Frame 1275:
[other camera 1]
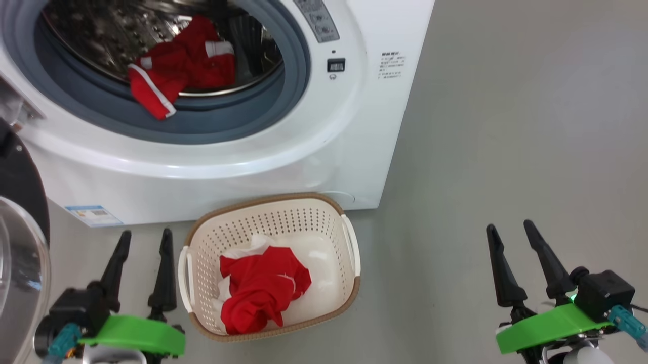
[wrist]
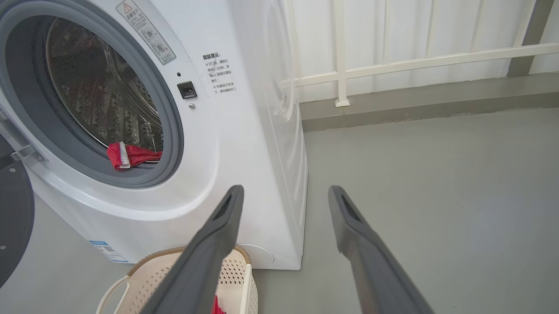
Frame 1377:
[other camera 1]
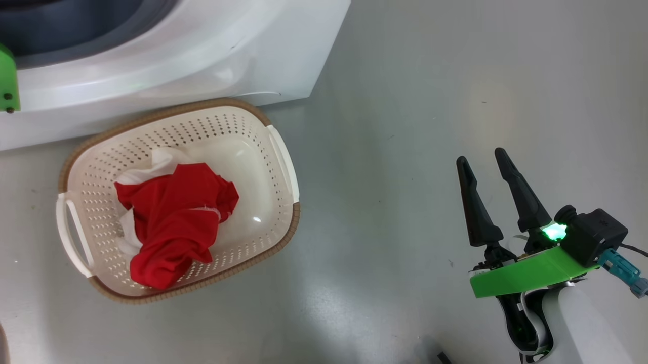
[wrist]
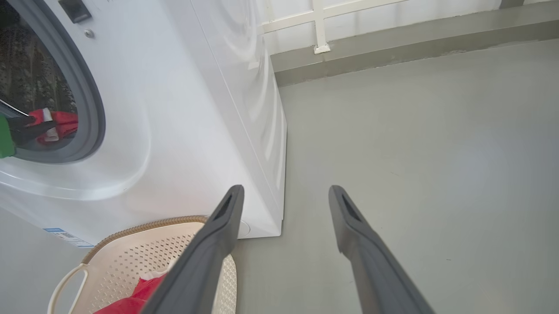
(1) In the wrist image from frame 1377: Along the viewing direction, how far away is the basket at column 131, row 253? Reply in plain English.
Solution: Looks like 452mm.
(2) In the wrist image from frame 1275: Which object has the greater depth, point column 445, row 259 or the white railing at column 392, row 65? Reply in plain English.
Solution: It's the white railing at column 392, row 65.
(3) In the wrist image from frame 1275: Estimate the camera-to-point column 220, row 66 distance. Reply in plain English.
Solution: I'd estimate 256mm.
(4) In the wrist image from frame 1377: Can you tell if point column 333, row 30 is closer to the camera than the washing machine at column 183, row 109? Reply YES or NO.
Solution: NO.
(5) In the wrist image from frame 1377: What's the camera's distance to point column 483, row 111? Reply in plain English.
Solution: Close to 604mm.
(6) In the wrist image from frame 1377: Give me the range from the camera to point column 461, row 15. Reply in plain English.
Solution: Depth: 961mm.
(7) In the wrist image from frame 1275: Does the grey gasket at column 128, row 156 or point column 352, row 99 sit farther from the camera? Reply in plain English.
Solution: I'd go with point column 352, row 99.
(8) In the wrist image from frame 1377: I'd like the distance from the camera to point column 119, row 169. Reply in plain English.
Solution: The camera is 343mm from point column 119, row 169.
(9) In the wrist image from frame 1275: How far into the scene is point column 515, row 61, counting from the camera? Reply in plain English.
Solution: 1011mm from the camera.
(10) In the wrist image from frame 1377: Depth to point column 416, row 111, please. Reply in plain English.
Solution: Around 675mm.
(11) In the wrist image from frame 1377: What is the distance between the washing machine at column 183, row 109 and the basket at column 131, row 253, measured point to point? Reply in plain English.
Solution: Looks like 380mm.
